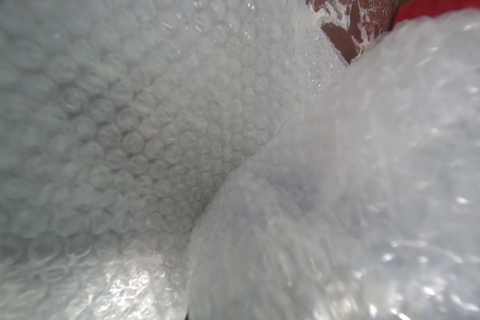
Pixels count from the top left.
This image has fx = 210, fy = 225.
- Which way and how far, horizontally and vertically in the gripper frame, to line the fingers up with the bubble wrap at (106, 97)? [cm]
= 5.6 left, 7.4 up
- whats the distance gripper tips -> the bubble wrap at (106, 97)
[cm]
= 10.0
